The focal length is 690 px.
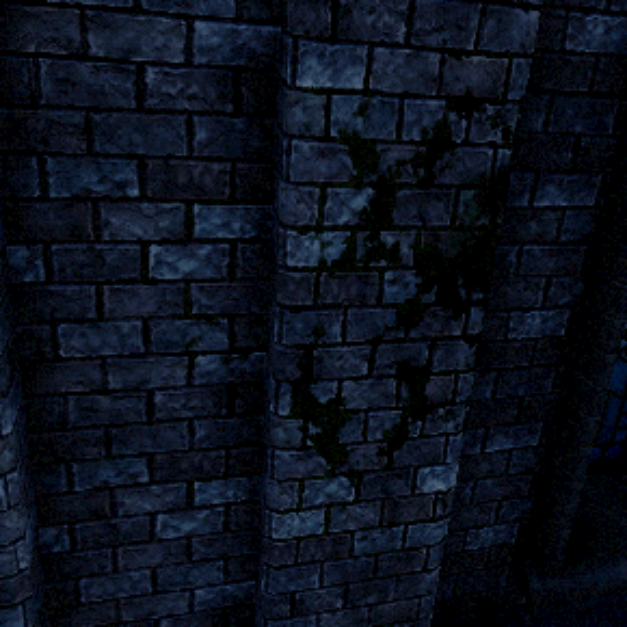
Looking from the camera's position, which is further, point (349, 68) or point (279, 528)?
point (279, 528)

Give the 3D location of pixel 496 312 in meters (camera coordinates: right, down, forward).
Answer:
(0.97, -0.02, 3.55)

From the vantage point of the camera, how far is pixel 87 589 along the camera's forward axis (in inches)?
154

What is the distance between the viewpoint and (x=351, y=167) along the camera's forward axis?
8.98ft

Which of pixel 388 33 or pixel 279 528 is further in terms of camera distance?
pixel 279 528

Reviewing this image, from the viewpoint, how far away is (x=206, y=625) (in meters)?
4.22

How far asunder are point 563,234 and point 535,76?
33.1 inches

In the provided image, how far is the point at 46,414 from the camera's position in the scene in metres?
3.37

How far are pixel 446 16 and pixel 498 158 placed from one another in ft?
2.09

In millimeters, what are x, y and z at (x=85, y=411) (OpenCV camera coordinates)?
(-1030, 434, 3400)

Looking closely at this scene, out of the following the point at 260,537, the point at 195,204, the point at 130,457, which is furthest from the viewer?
the point at 260,537

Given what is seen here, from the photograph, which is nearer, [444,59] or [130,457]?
[444,59]

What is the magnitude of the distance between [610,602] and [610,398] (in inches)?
55.3

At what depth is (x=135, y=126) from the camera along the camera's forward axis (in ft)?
9.22

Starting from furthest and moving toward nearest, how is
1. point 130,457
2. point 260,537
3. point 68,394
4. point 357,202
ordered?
1. point 260,537
2. point 130,457
3. point 68,394
4. point 357,202

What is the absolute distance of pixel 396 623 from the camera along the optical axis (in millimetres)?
4097

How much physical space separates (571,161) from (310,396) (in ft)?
5.54

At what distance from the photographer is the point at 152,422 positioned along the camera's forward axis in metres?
3.50

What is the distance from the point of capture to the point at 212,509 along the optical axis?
12.5 ft

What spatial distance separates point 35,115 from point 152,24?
22.4 inches

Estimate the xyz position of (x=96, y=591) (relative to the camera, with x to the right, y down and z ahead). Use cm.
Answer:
(-111, 143, 393)

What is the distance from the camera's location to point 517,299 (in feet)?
11.6

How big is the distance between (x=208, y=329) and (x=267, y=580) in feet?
4.60
